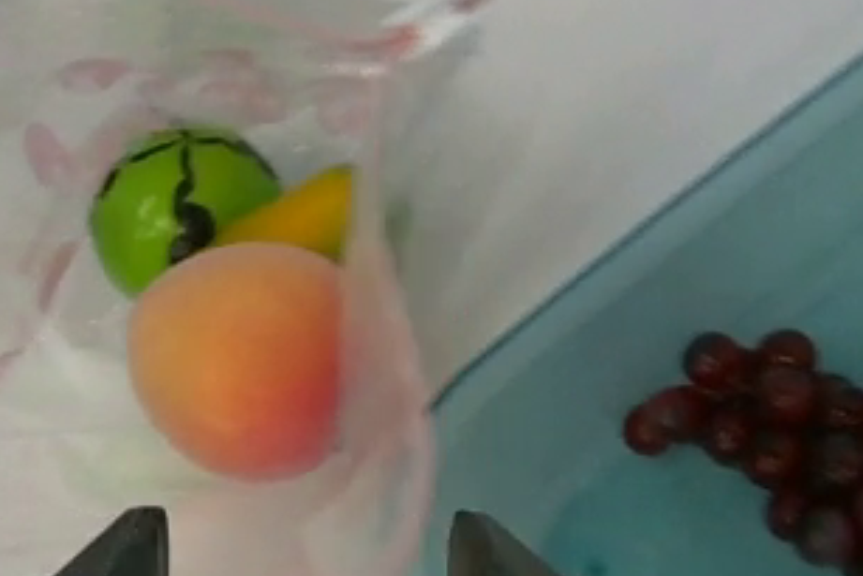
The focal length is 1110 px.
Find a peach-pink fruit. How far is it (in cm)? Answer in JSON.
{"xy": [234, 332], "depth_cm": 33.4}
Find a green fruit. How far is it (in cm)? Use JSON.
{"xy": [184, 184], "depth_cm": 41.2}
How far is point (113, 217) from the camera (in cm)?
41.3
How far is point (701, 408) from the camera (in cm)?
37.4
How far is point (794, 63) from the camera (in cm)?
43.6
